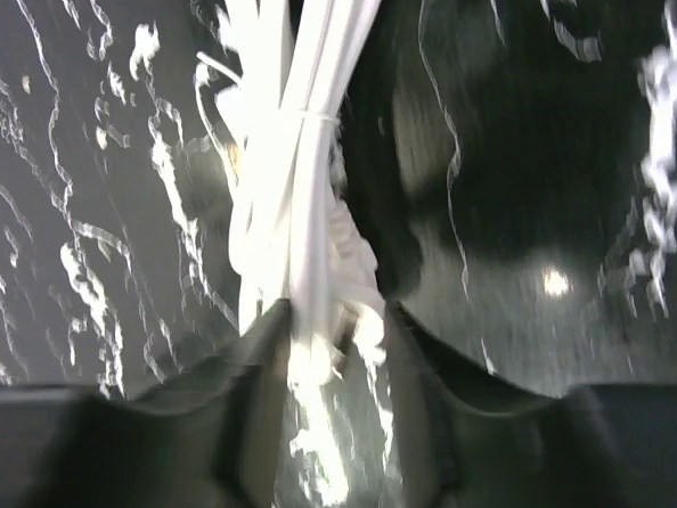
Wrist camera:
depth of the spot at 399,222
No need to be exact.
around 17cm
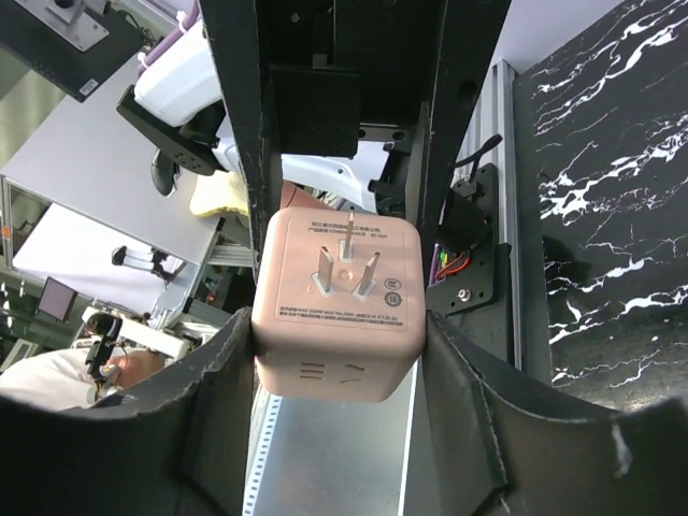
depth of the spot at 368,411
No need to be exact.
around 53cm
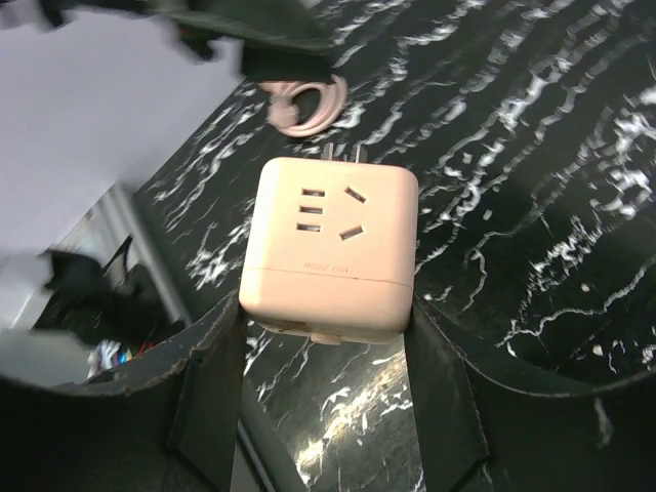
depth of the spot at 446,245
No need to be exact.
around 38cm
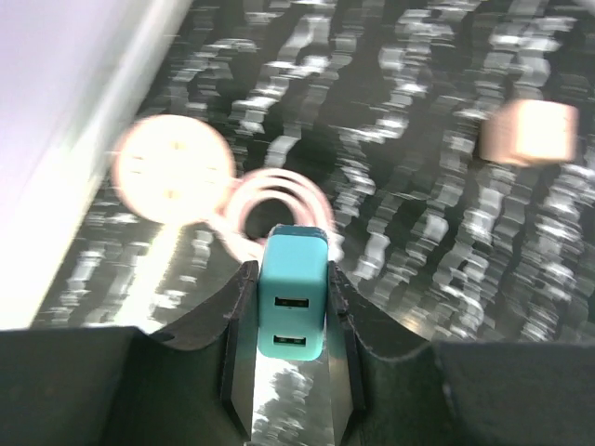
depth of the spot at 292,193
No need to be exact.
around 37cm
